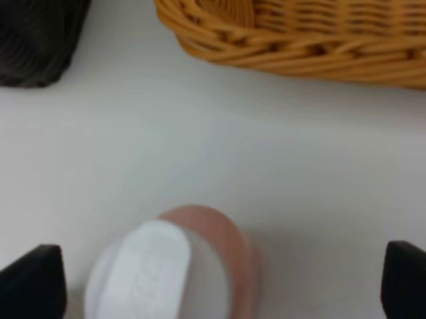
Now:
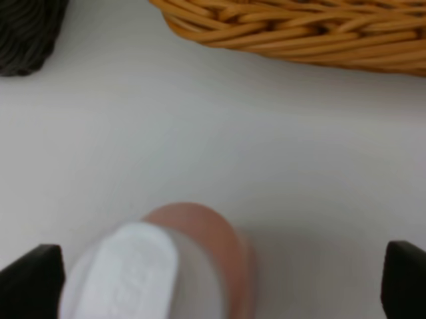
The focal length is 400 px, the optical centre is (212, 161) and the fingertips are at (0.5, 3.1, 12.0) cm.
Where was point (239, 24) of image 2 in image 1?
[245, 46]
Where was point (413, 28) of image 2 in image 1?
[405, 49]
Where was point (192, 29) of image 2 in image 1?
[203, 49]
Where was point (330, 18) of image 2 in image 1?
[329, 41]
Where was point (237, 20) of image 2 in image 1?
[244, 43]
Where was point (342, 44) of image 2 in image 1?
[339, 63]
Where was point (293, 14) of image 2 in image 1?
[295, 37]
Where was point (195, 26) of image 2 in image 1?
[205, 47]
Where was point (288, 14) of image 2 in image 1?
[290, 38]
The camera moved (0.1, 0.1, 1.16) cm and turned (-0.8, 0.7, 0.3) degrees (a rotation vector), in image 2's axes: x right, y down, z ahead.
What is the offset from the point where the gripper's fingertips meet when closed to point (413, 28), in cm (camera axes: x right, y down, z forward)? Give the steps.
Same point in image 1: (405, 49)
Lens distortion: small
Without the rotation = (405, 49) rotated by (0.8, -0.7, -0.3) degrees = (399, 43)
Shift in y = 43 − 28 = 15 px
Pixels from centre = 43 − 161 = -118 px
Depth = (focal length × move down − pixels from centre × move ahead) ÷ shift = (400 × 0.1 − (-118) × 1.16) ÷ 15 = (40 − (-136.88)) ÷ 15 = 176.88 ÷ 15 = 11.8 cm
Right of the camera = (x − centre x) × depth ÷ focal length = (413 − 212) × 11.8 ÷ 400 = 5.9 cm
Down from the camera = (y − centre y) × depth ÷ focal length = (28 − 161) × 11.8 ÷ 400 = -3.9 cm
Offset = (right, down, depth) − fingertips = (5.9, -3.9, 11.8) − (0.5, 3.1, 12.0) = (5.4, -7.0, -0.2) cm
Is that point where the fingertips would close? no
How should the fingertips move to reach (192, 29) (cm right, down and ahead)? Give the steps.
Same point in image 1: (203, 49)
Lens distortion: small
Without the rotation = (203, 49) rotated by (0.8, -0.7, -0.3) degrees = (197, 43)
Shift in y = 43 − 29 = 14 px
Pixels from centre = 43 − 161 = -118 px
Depth = (focal length × move down − pixels from centre × move ahead) ÷ shift = (400 × 0.1 − (-118) × 1.16) ÷ 14 = (40 − (-136.88)) ÷ 14 = 176.88 ÷ 14 = 12.6 cm
Right of the camera = (x − centre x) × depth ÷ focal length = (192 − 212) × 12.6 ÷ 400 = -0.6 cm
Down from the camera = (y − centre y) × depth ÷ focal length = (29 − 161) × 12.6 ÷ 400 = -4.2 cm
Offset = (right, down, depth) − fingertips = (-0.6, -4.2, 12.6) − (0.5, 3.1, 12.0) = (-1.1, -7.3, 0.6) cm
Is that point where the fingertips would close? no
